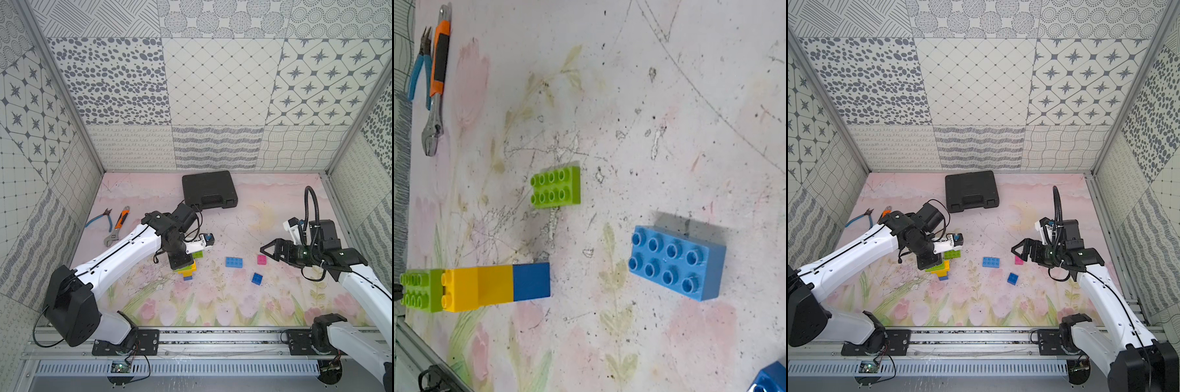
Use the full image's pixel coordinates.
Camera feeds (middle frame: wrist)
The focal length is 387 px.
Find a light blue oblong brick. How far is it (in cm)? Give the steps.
Pixel: (675, 262)
Endpoints: (669, 289), (682, 237)
Size in pixels = √((682 − 669)² + (289 − 237)²) = 54 px
True size ≈ 3.2 cm
Distance from the camera = focal length × true size ÷ size in pixels = 387 × 3.2 ÷ 54 = 22.9 cm
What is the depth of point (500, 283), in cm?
33.5
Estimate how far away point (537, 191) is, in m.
0.377
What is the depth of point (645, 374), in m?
0.290
